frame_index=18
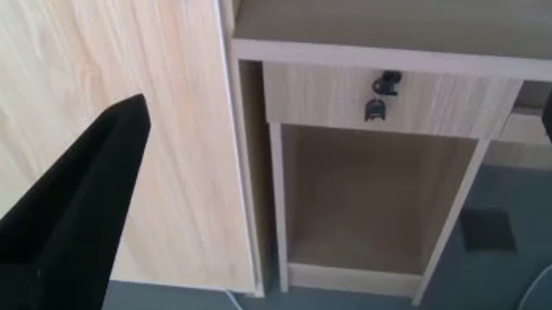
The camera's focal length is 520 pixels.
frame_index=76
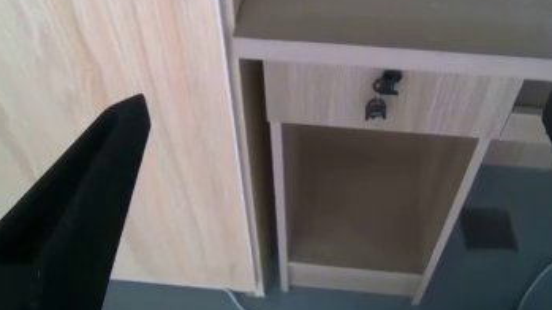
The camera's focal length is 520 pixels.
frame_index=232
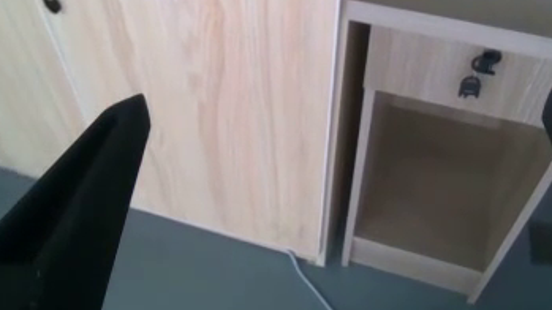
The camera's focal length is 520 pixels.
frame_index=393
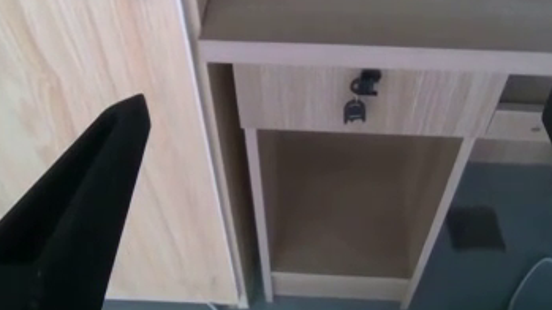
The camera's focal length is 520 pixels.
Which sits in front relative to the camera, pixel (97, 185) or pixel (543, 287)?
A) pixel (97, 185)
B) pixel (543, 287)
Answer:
A
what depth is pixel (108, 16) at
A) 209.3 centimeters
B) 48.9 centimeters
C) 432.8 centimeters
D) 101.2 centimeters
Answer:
B
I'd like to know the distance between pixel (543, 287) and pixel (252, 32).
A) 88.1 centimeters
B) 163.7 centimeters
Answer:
A
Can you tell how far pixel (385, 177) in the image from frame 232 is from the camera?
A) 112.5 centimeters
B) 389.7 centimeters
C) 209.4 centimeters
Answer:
A
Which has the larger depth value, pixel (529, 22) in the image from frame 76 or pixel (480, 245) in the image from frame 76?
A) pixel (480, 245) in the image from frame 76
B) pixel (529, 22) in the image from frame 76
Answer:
A
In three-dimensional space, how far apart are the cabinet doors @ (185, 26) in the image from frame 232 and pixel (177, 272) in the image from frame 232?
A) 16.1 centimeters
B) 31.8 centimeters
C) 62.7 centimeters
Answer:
C
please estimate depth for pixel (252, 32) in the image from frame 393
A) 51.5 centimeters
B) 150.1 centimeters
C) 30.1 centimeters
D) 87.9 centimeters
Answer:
A
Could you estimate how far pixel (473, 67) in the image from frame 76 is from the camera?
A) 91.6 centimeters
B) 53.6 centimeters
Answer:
B
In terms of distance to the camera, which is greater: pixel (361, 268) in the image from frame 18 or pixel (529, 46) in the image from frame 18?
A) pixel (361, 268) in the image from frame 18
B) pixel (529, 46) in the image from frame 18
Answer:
A
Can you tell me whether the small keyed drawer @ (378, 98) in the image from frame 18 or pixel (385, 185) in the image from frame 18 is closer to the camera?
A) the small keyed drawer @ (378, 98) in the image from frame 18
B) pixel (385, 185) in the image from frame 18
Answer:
A
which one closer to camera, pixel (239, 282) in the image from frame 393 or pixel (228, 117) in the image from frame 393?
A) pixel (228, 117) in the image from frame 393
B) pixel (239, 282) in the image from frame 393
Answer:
A
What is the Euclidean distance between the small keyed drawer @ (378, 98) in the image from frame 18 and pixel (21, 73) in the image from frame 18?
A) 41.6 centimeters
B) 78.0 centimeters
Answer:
A
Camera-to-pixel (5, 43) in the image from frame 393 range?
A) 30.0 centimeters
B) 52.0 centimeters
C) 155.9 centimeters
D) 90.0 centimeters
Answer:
B
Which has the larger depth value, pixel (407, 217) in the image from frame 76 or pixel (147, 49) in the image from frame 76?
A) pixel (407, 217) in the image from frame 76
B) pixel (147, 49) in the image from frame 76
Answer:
A
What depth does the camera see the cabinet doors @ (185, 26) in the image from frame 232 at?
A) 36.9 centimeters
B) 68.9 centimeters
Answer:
B
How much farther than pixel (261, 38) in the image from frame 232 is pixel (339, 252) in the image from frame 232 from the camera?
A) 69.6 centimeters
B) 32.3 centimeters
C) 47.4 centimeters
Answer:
C
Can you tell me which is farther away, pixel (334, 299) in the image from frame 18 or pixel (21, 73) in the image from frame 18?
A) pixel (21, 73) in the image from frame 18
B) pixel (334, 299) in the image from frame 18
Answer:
B
